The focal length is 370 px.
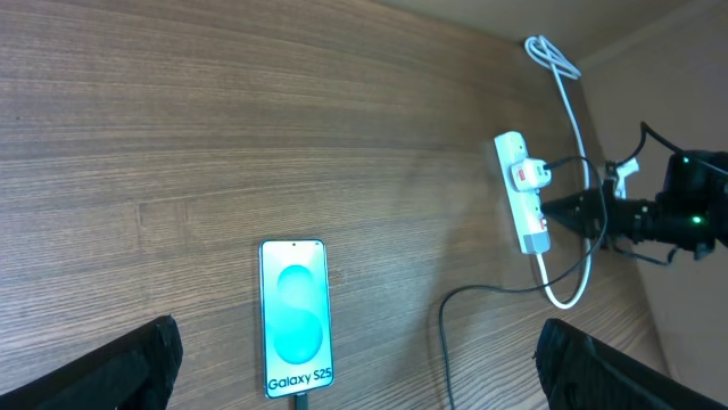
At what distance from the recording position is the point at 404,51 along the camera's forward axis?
1.809 feet

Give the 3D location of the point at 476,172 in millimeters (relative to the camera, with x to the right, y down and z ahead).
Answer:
(175, -52, 578)

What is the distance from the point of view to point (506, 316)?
1.776 feet

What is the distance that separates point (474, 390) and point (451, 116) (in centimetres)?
39.1

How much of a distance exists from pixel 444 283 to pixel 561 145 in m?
0.462

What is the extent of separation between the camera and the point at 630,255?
0.818 meters

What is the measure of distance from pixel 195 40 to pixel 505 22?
0.559m

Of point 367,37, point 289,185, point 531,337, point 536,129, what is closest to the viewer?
point 289,185

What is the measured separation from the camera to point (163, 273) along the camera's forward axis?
312mm

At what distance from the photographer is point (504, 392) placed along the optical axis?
0.504m

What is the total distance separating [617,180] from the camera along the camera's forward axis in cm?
55.2

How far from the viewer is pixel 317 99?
0.443m

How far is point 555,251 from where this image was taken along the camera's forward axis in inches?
25.65

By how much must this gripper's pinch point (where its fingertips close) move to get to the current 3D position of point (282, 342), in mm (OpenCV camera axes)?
(-76, 95, 251)

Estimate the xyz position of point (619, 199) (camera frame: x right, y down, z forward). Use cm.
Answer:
(36.6, -0.9, 52.6)

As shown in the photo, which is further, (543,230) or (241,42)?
(543,230)

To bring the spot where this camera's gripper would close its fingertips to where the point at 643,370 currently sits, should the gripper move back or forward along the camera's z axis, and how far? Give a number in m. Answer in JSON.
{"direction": "back", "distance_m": 0.029}

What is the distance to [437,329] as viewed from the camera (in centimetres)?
46.3

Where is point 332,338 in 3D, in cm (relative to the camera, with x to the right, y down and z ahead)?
(-3.3, 13.8, 38.2)

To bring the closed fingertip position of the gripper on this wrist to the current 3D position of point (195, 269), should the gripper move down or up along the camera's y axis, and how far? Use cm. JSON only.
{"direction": "down", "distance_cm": 2.3}

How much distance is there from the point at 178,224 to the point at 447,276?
1.088 ft

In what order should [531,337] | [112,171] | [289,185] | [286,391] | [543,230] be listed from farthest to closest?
1. [543,230]
2. [531,337]
3. [289,185]
4. [286,391]
5. [112,171]

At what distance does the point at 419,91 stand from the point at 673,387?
1.731 feet

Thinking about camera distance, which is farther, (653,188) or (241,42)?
(653,188)

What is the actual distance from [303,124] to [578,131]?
2.164 feet

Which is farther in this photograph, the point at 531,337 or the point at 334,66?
the point at 531,337

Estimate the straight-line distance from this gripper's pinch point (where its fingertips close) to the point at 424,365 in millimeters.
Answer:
385
